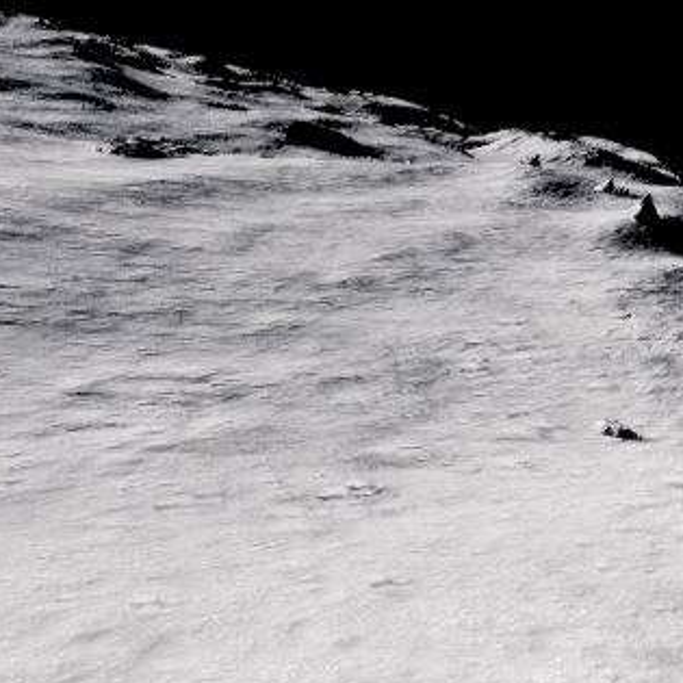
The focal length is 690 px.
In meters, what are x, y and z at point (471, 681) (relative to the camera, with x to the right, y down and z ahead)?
(2.00, 5.18, 10.09)

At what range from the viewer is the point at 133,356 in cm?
3176

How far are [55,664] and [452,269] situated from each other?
4760 centimetres

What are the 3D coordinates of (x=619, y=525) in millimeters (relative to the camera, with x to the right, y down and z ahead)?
(7388, 4887, 17364)

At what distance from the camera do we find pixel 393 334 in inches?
1564

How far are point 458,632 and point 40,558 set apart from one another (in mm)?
8654

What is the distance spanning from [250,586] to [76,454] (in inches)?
406

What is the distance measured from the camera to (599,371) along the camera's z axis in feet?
113

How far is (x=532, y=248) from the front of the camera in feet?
221

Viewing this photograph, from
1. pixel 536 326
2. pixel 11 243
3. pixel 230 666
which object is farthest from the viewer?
pixel 11 243

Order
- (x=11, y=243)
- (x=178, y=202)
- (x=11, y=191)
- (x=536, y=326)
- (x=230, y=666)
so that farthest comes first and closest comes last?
(x=178, y=202) > (x=11, y=191) > (x=11, y=243) > (x=536, y=326) > (x=230, y=666)

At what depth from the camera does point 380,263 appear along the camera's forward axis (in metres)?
55.8

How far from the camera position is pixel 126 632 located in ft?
38.7

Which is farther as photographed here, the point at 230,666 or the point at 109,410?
the point at 109,410

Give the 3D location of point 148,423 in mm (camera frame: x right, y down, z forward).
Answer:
(-6486, 2902, 24840)

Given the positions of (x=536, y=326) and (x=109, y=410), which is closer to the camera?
(x=109, y=410)

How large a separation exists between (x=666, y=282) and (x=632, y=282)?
3887 millimetres

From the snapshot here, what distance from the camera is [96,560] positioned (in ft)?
48.0

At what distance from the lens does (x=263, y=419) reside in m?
26.5

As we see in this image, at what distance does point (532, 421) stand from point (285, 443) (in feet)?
34.8

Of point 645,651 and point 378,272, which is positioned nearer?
point 645,651

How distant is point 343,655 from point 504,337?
31.3 metres

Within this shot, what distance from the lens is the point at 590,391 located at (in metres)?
31.7
